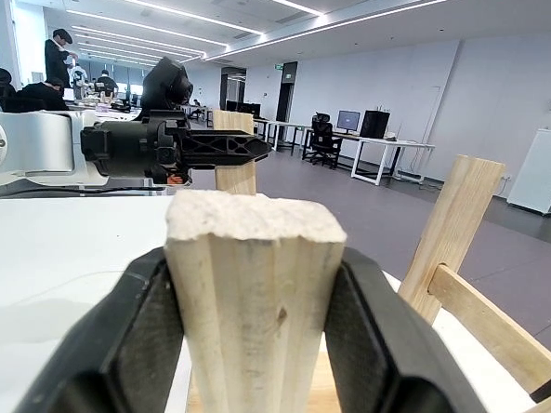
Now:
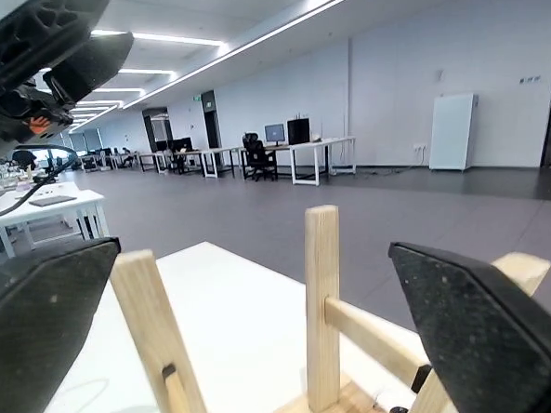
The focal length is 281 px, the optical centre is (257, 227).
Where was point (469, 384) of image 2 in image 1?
on the gripper
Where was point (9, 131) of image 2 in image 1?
moved
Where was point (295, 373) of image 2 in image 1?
hidden
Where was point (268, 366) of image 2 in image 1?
hidden
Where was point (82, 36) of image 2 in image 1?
moved
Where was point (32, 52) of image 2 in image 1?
moved
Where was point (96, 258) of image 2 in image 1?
on the gripper
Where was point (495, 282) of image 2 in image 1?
on the gripper
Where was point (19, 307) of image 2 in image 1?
on the gripper
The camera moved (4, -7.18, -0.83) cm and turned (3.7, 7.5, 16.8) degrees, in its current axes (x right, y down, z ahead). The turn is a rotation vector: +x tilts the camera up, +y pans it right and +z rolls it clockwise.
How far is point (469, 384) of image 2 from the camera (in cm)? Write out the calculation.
Same point in image 1: it moves with the camera, so can't triangulate
Depth ≈ 6.4 cm
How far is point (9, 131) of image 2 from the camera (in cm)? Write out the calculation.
Same point in image 1: it moved, so can't triangulate
Depth ≈ 18.2 cm
